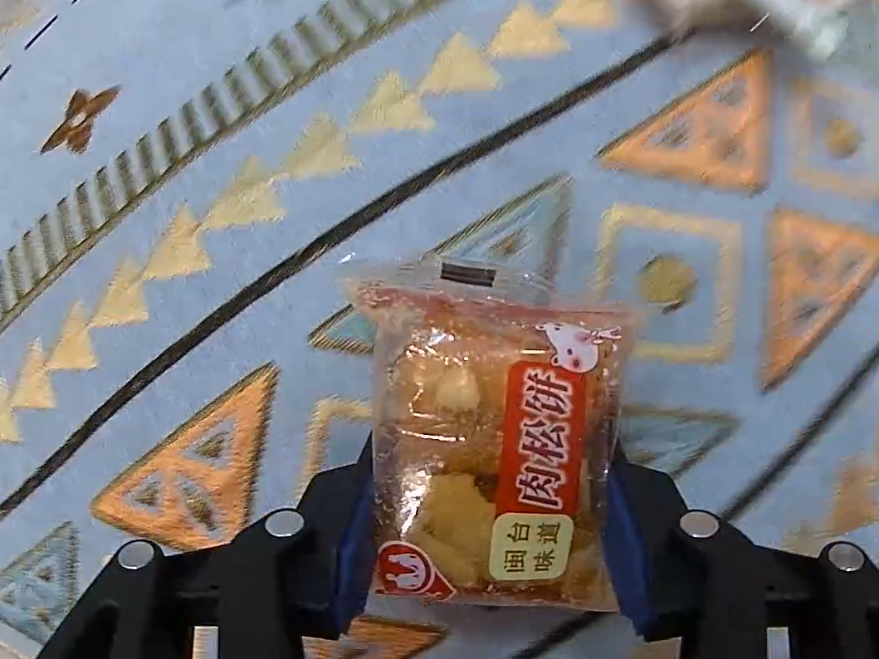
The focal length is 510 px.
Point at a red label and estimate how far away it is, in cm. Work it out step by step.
Position in the image: (542, 440)
Edges: (503, 437), (582, 444)
Size in the image = √((582 - 503)² + (444 - 437)²) = 79 px
True size ≈ 1.6 cm
Depth = focal length × true size / size in the image = 510 × 1.6 / 79 = 10.3 cm
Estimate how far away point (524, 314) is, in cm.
10.5
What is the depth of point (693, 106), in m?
0.17
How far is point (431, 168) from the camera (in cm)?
16.0
